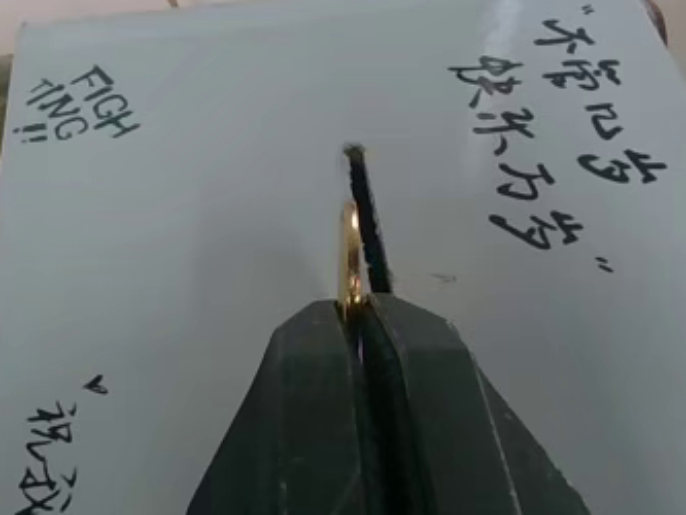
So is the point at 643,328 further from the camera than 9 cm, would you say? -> yes
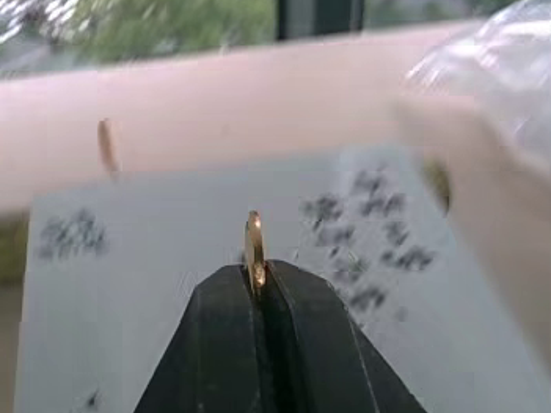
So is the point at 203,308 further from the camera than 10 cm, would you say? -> no
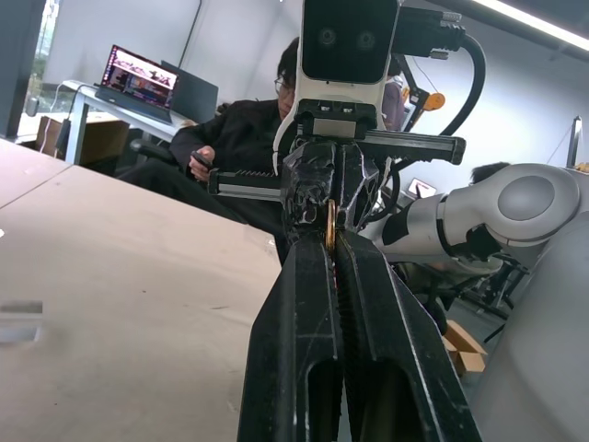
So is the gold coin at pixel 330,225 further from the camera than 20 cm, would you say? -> no
